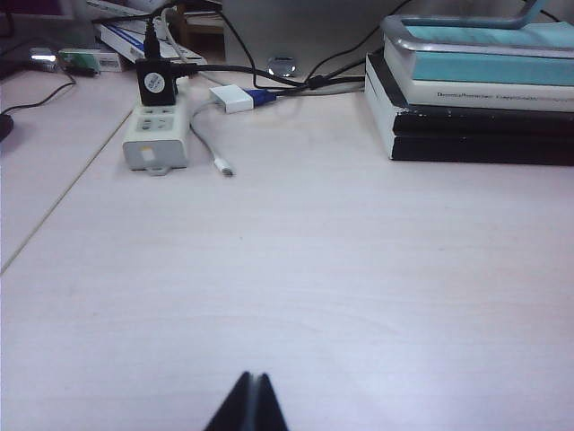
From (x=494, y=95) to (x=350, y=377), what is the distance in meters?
0.349

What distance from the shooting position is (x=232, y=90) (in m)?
0.555

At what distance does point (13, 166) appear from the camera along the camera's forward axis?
40.6 cm

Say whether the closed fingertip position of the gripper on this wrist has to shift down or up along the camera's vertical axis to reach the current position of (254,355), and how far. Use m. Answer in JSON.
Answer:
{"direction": "down", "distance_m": 0.045}

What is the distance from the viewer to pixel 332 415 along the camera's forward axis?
216mm

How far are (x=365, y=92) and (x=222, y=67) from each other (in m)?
0.213

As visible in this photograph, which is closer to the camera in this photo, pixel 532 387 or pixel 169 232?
pixel 532 387

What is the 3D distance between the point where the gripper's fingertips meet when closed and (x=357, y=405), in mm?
148

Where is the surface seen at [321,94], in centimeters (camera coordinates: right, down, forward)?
(3.9, -17.8, 59.6)

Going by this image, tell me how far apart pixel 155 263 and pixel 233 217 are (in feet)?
0.253

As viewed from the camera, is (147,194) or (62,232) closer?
(62,232)

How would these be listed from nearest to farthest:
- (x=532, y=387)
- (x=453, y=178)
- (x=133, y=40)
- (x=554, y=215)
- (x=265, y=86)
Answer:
(x=532, y=387)
(x=554, y=215)
(x=453, y=178)
(x=265, y=86)
(x=133, y=40)

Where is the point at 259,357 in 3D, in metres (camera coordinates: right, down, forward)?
(-0.021, 0.084, 0.242)

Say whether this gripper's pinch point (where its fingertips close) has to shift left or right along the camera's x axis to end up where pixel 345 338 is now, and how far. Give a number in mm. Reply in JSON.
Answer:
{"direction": "right", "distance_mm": 41}

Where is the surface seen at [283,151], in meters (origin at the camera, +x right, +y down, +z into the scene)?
(-0.012, -0.073, 0.452)

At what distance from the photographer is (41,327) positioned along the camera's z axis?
0.835ft

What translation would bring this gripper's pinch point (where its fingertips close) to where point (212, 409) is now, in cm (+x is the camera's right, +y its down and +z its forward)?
(-3.4, 6.4, 12.1)

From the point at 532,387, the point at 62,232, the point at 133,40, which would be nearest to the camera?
the point at 532,387

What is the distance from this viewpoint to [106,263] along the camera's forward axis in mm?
302

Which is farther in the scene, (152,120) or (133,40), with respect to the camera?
(133,40)

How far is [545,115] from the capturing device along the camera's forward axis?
0.435 metres

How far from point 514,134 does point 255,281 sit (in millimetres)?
328

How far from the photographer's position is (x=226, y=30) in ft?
2.061

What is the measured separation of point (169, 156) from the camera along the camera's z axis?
39.8 cm

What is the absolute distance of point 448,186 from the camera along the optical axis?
0.404 metres

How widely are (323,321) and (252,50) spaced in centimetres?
51.4

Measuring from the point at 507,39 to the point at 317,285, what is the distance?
0.393 meters
